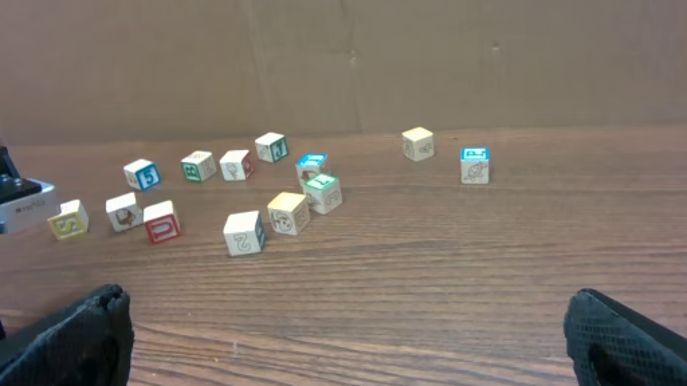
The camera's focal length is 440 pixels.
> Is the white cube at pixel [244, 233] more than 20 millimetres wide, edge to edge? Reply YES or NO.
YES
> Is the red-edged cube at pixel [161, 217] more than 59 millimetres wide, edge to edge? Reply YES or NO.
NO
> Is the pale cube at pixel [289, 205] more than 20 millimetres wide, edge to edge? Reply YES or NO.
YES
